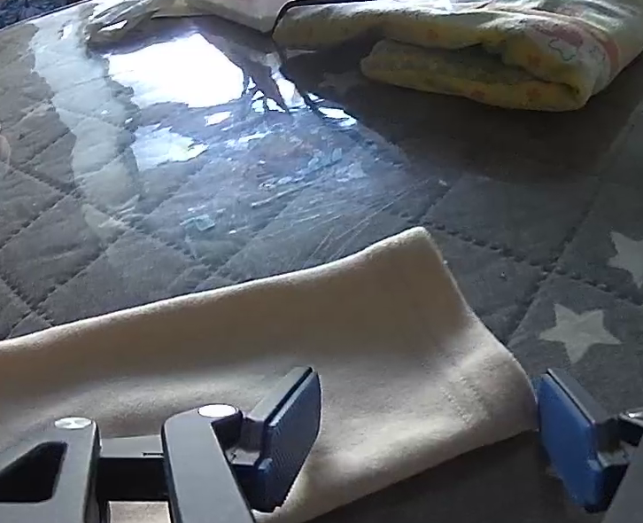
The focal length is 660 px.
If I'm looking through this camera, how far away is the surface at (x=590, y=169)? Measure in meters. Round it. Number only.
0.24
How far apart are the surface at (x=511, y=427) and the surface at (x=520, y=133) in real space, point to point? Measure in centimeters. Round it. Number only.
15
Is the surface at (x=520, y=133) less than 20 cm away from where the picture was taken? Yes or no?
no
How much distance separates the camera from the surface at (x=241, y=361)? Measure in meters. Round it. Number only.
0.19
